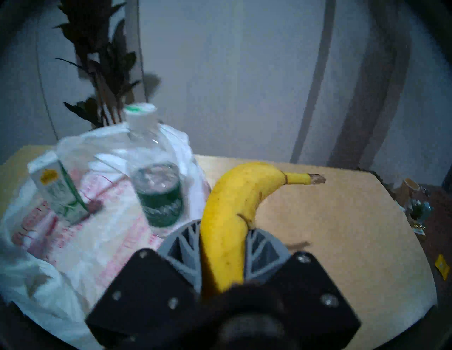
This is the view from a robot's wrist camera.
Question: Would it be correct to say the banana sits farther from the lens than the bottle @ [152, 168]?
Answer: No.

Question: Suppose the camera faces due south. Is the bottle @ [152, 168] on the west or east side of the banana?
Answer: East.

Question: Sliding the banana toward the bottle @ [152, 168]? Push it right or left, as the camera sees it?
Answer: Left.

